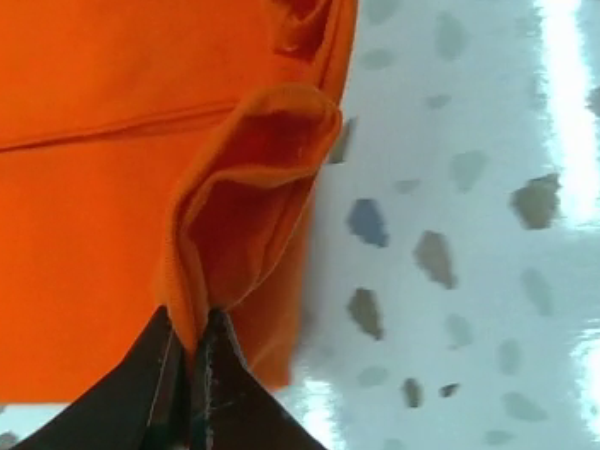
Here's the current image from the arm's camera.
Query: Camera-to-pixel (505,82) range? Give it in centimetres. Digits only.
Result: 23.3
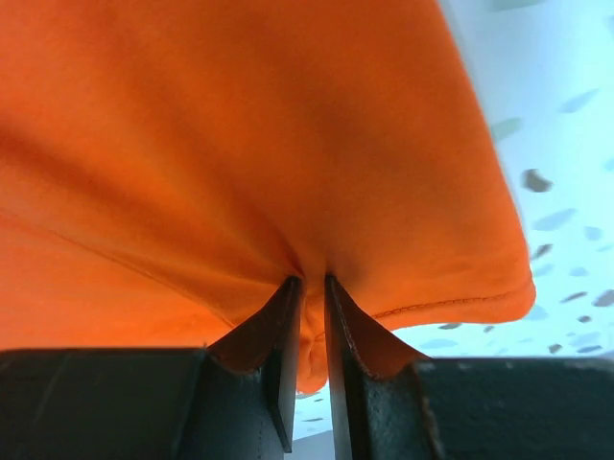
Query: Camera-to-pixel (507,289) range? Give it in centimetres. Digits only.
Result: 15.4
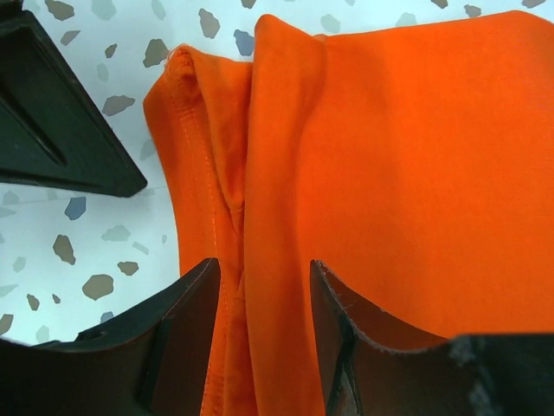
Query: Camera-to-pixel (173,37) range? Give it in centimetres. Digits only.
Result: 21.2
